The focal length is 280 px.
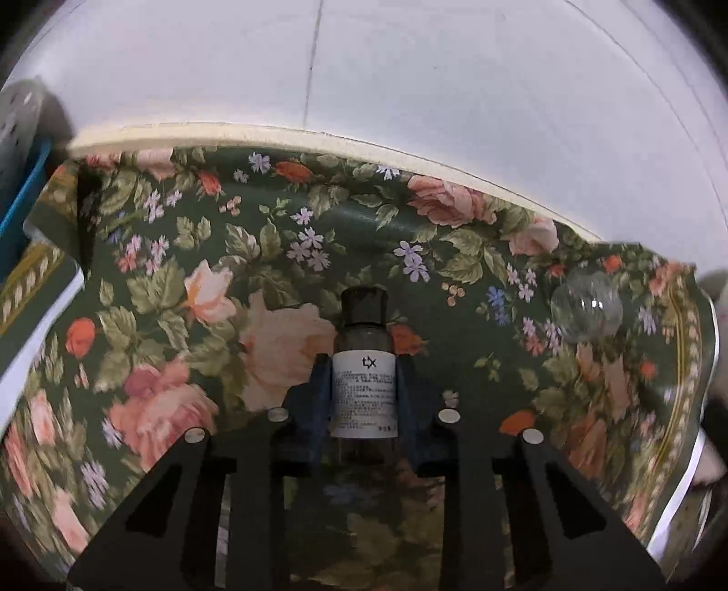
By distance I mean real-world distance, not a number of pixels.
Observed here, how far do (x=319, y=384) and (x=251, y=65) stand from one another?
0.200 metres

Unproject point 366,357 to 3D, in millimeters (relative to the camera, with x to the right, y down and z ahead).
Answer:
(0, 25, 107)

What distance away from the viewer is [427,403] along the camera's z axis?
89 millimetres

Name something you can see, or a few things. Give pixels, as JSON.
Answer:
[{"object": "blue-rimmed bin", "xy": [23, 200]}, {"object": "dark green floral tablecloth", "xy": [255, 255]}, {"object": "white tiled floor", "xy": [455, 82]}]

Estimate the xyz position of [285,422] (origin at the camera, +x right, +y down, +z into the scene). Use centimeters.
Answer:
(-2.3, 3.8, 7.4)

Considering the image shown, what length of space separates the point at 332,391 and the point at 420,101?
183mm

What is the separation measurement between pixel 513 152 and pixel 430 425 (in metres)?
0.206

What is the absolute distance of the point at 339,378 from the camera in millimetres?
106

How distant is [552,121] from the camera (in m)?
0.143

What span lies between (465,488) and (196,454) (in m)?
0.071

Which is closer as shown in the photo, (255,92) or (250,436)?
(250,436)

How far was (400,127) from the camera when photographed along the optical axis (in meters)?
0.176

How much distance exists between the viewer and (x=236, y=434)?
0.069 m

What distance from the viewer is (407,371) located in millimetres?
109

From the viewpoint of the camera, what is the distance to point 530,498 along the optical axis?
0.153 ft

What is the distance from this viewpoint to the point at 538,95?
0.127m

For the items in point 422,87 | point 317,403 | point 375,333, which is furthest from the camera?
point 422,87

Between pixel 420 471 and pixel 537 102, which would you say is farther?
pixel 537 102
